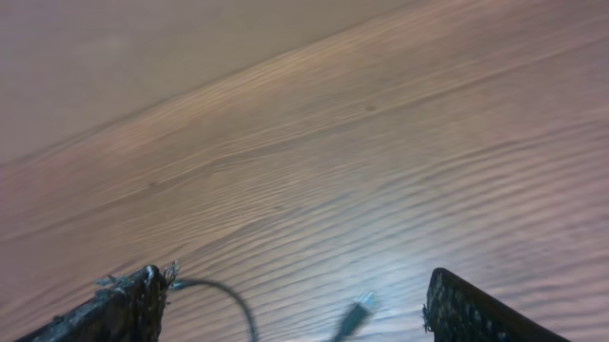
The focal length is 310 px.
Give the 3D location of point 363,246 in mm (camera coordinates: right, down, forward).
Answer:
(57, 72, 289)

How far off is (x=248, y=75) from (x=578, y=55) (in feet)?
1.291

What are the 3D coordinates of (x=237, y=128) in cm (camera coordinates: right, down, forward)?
(-8.6, -5.4, 41.2)

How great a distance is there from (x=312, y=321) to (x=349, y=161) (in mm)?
164

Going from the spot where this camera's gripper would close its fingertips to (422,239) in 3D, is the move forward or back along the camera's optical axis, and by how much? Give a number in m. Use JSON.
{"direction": "forward", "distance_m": 0.182}

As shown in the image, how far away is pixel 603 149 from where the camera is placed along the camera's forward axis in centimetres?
26.9

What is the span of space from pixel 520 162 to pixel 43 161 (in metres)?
0.669

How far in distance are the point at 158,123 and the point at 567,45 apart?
1.723 feet

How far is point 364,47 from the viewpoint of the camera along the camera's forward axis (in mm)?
417

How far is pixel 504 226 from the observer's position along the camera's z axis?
10.32 inches

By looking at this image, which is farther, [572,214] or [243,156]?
[243,156]

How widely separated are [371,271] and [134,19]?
16.12 inches

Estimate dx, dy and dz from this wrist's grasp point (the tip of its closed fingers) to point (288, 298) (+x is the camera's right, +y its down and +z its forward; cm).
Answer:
(-1.2, 8.5, 19.1)

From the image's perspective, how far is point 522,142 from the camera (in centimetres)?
29.3

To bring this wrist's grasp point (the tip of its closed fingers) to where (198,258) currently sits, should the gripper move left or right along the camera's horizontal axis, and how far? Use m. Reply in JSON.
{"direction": "left", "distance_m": 0.112}

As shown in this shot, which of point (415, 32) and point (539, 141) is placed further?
point (415, 32)

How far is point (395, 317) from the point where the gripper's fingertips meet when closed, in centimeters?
19.7

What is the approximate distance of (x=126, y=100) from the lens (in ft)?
1.571

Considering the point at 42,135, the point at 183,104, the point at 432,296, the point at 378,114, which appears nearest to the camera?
the point at 432,296

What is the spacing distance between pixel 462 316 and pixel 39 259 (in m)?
0.512

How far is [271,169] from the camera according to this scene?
36.3 centimetres

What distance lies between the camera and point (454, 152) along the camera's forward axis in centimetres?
30.8

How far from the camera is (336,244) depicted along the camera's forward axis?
29.7cm

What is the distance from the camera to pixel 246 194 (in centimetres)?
35.6

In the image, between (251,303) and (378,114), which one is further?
(378,114)

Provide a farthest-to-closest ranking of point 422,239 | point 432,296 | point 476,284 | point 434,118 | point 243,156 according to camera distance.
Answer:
point 243,156 > point 434,118 > point 422,239 > point 476,284 > point 432,296

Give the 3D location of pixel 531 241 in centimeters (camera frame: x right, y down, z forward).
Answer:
(18.8, 5.9, 25.1)
